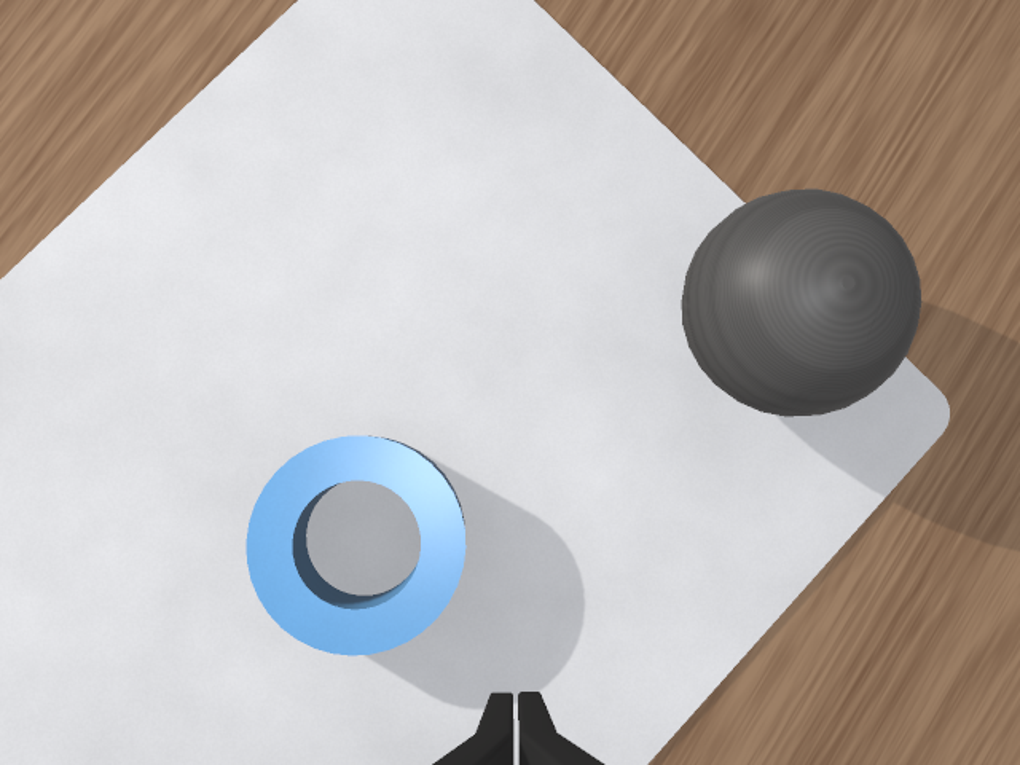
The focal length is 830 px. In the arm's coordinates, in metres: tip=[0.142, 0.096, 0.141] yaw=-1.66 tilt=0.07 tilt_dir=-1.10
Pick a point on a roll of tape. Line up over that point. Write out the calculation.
Roll of tape: at (305, 587)
Going straight down, the gripper lands at: (495, 633)
Gap right in the image: about -0.049 m
Gap up in the image: about 0.018 m
Image right, in the arm's axes = (cos(yaw), sin(yaw)) = (cos(-1.66), sin(-1.66)) = (-0.089, -0.996)
Image up, in the arm's axes = (-sin(yaw), cos(yaw)) = (0.996, -0.089)
Move = gap right * image right + gap up * image up = -0.049 * (-0.089, -0.996) + 0.018 * (0.996, -0.089) = (0.022, 0.047) m
New position = tip + move = (0.142, 0.096) + (0.022, 0.047) = (0.164, 0.143) m
Length of the move = sqrt(0.022^2 + 0.047^2) = 0.052 m
Lined up before moving (within 0.02 m)? 0.052 >= 0.02, so no
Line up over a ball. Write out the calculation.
Ball: at (800, 303)
Going straight down, the gripper lands at: (495, 633)
Gap right in the image: about 0.066 m
Gap up in the image: about 0.082 m
Image right, in the arm's axes = (cos(yaw), sin(yaw)) = (cos(-1.66), sin(-1.66)) = (-0.089, -0.996)
Image up, in the arm's axes = (-sin(yaw), cos(yaw)) = (0.996, -0.089)
Move = gap right * image right + gap up * image up = 0.066 * (-0.089, -0.996) + 0.082 * (0.996, -0.089) = (0.076, -0.073) m
New position = tip + move = (0.142, 0.096) + (0.076, -0.073) = (0.218, 0.023) m
Length of the move = sqrt(0.076^2 + (-0.073)^2) = 0.105 m
Lined up before moving (within 0.02 m)? 0.105 >= 0.02, so no
